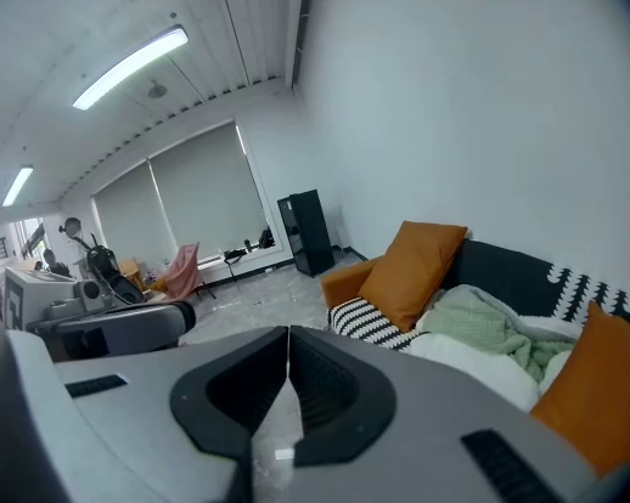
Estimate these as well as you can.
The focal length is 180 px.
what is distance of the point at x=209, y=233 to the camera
2.680 meters
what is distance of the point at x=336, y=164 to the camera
2.083 meters
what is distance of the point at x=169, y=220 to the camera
2.483 meters
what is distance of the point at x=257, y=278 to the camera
2.708 meters
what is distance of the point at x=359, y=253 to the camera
2.438 meters
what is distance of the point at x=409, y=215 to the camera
1.202 meters
